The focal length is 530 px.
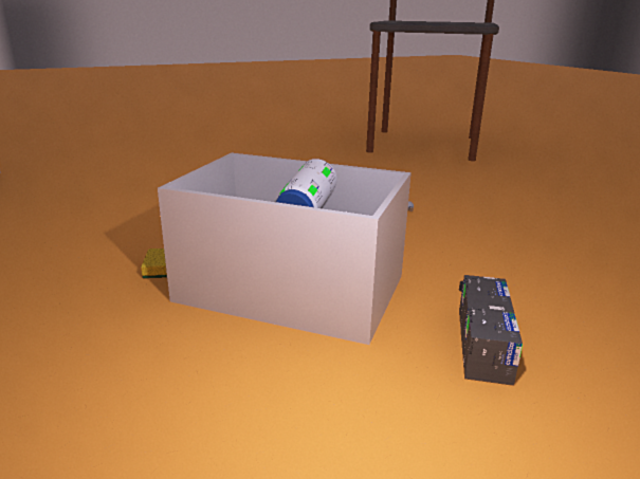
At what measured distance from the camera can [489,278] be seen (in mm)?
920

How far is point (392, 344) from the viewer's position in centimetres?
86.2

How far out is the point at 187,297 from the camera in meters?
0.954

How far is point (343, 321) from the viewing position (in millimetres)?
859

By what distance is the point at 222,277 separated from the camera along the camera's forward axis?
91.0 centimetres

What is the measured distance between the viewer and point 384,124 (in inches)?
92.31

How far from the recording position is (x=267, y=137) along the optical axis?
222.2cm

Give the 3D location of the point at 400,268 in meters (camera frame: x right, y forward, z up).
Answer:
(0.160, 1.052, -0.057)

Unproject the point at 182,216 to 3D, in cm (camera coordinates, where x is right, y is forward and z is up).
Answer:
(-23.2, 88.9, 3.9)

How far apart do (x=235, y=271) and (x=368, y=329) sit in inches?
9.63

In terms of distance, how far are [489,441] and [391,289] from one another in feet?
1.211

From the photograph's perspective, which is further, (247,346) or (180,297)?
(180,297)

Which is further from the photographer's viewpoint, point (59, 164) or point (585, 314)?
point (59, 164)

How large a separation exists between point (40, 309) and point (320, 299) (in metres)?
0.508

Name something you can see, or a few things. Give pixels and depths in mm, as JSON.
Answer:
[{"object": "sponge", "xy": [154, 264], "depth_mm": 1050}, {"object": "jar", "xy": [310, 185], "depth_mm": 923}, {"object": "box", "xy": [489, 331], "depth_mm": 767}]

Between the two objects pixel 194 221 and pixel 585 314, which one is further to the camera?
pixel 585 314

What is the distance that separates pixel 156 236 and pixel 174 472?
72.7cm

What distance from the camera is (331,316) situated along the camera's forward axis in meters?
0.863
